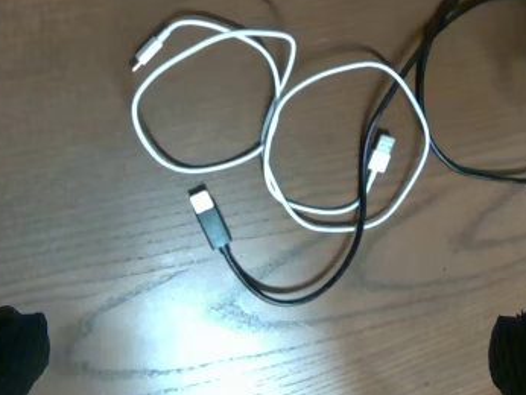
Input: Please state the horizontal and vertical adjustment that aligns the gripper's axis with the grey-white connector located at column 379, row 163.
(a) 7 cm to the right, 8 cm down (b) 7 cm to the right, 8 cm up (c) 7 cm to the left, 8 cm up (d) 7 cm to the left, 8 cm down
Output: a
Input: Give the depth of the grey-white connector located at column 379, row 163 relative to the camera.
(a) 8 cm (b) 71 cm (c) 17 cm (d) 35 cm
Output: d
